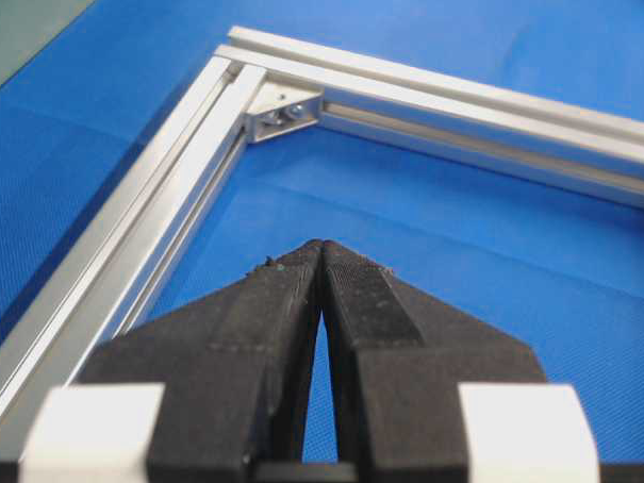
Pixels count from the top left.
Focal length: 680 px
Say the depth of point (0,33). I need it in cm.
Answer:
38.7 cm
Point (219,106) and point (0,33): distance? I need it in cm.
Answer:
16.6 cm
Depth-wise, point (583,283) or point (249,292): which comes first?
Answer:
Point (249,292)
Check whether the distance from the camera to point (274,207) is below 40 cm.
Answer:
Yep
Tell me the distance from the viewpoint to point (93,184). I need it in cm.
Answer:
31.1 cm
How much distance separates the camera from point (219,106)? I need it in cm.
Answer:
31.7 cm
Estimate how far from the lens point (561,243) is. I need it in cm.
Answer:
30.1 cm
